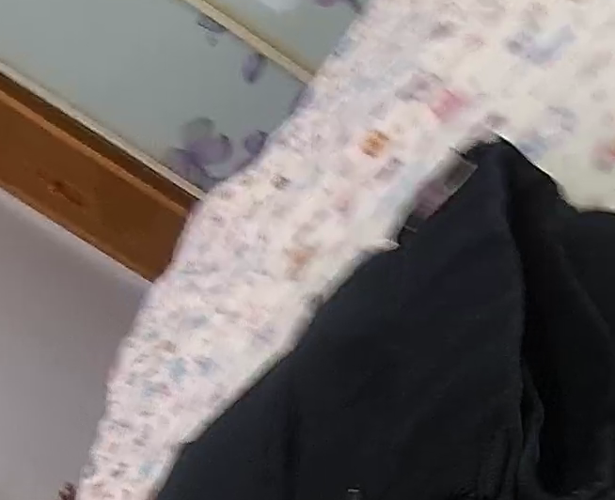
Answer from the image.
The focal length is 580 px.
Prompt: How far is the point at (45, 306) from where the picture was taken?
Response: 3.08 meters

Prompt: What distance is the point at (314, 294) from the camera at?
Response: 0.41 meters

Prompt: How much distance separates the camera from the point at (134, 203)?
Response: 3.24 meters

Prompt: How far do you reckon the point at (134, 203) is from the point at (90, 283)?
Response: 0.57 meters

Prompt: I want the depth gap: how far behind the point at (606, 122) is the point at (90, 283)?
Response: 3.18 meters

Prompt: what depth is the point at (222, 346) at
Response: 0.59 meters

